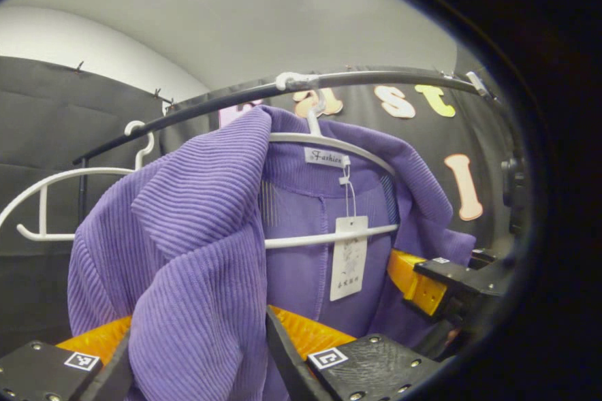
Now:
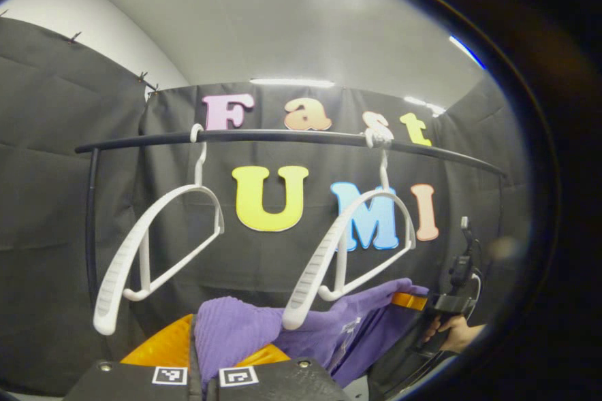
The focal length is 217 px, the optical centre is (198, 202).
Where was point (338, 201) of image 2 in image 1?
hidden
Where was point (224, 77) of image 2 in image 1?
[246, 82]
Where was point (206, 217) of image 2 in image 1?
hidden
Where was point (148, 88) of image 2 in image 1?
[165, 103]
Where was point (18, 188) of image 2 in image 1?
[49, 202]
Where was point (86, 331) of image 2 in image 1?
hidden
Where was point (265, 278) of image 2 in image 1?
hidden
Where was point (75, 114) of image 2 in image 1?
[95, 136]
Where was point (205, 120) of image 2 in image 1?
[218, 123]
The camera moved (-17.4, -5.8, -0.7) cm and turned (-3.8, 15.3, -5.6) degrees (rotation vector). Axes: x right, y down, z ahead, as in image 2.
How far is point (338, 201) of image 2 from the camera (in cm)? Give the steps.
Match in image 1: hidden, so can't triangulate
Estimated depth: about 75.0 cm
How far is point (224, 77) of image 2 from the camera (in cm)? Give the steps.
Match in image 1: (246, 82)
Lens distortion: too large to triangulate
Estimated depth: about 244.6 cm
